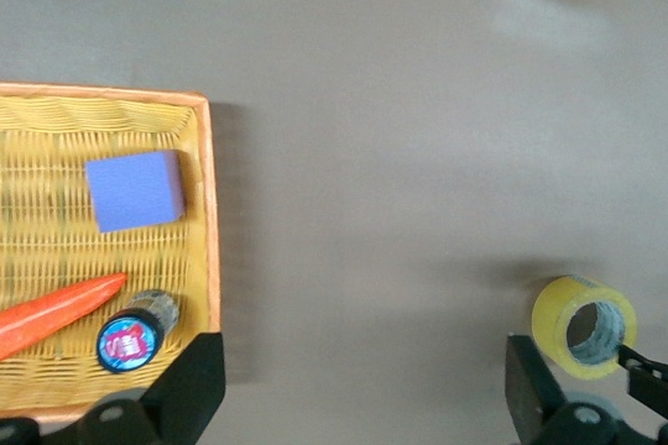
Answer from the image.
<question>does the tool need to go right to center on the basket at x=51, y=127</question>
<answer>No</answer>
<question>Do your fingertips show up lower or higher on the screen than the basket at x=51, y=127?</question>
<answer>Lower.</answer>
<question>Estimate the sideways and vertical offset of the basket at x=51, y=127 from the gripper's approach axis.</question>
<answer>11.7 in left; 3.4 in up.</answer>
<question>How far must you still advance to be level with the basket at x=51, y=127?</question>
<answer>Approx. 10.6 in.</answer>
